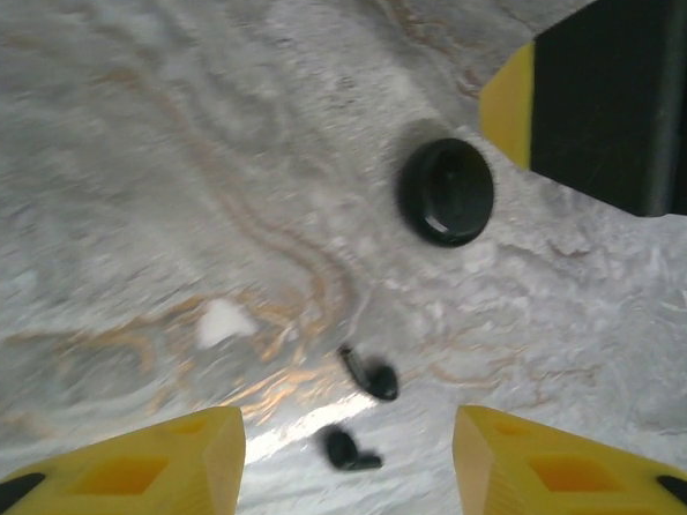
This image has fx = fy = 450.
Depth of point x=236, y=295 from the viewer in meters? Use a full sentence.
Point x=236, y=295 is at a depth of 0.172 metres.
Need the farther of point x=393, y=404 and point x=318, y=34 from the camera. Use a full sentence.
As for point x=393, y=404 and point x=318, y=34, the farther away is point x=393, y=404.
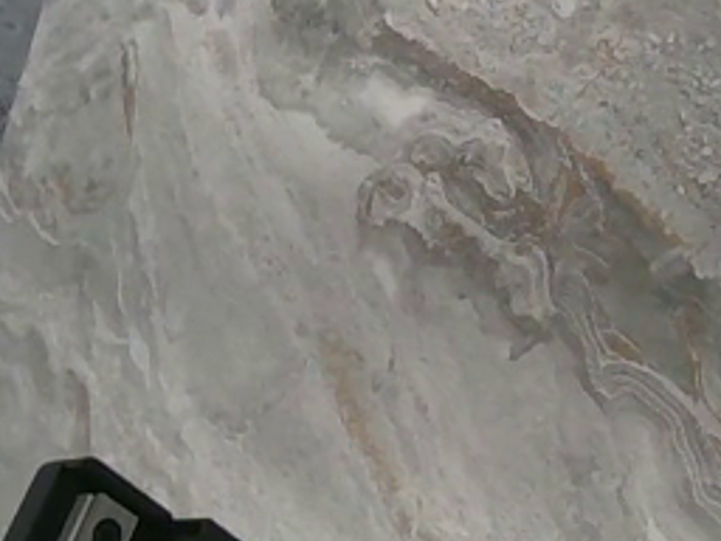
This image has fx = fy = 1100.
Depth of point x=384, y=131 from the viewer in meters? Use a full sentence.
Point x=384, y=131 is at a depth of 0.411 metres.
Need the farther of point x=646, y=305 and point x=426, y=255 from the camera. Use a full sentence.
As for point x=646, y=305 and point x=426, y=255, the farther away is point x=426, y=255.
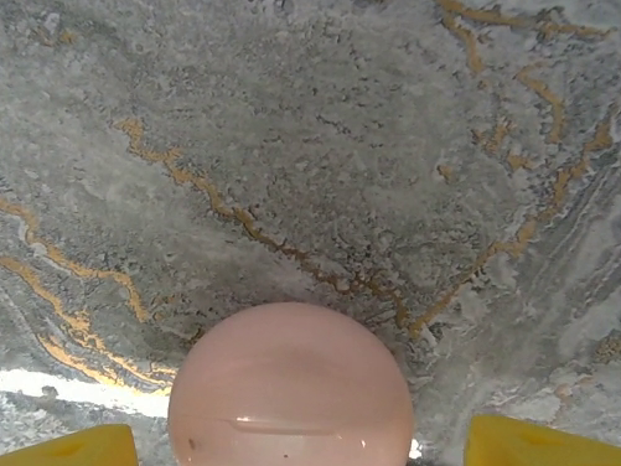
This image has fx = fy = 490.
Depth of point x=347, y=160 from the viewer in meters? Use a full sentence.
Point x=347, y=160 is at a depth of 0.097 metres.
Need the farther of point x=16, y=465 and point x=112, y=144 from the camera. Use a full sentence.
As for point x=16, y=465 and point x=112, y=144, the farther away is point x=112, y=144.
